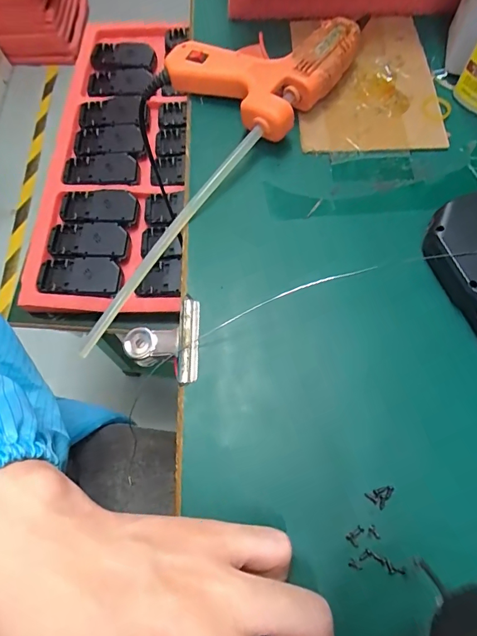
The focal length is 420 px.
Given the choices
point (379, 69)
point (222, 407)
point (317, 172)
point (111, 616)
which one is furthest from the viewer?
point (379, 69)

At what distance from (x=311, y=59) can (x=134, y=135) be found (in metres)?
0.443

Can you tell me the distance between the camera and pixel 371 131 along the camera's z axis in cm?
30.1

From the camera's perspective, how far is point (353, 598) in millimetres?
195

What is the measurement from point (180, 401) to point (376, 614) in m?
0.136

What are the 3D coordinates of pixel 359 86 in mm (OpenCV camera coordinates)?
(90, -173, 315)

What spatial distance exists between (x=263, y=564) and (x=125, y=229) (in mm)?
524

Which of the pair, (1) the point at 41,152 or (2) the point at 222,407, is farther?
(1) the point at 41,152

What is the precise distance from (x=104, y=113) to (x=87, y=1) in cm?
163.4

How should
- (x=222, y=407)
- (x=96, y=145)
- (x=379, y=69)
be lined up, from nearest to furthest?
(x=222, y=407), (x=379, y=69), (x=96, y=145)

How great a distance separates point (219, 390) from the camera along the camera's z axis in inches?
9.43

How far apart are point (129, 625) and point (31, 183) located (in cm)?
141.1

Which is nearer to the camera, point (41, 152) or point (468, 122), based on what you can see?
point (468, 122)

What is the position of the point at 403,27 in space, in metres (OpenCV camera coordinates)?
(0.134, -0.237, 0.344)

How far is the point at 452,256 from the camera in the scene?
0.238 metres

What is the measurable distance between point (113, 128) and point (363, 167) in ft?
1.747

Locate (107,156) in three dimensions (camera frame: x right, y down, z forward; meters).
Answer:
(-0.206, -0.253, 0.663)

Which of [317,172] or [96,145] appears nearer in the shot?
[317,172]

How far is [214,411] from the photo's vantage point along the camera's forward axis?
0.236m

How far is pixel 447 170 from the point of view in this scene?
288 millimetres

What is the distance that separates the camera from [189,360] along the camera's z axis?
0.241 m

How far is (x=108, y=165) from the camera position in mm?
652

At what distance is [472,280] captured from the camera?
0.234m
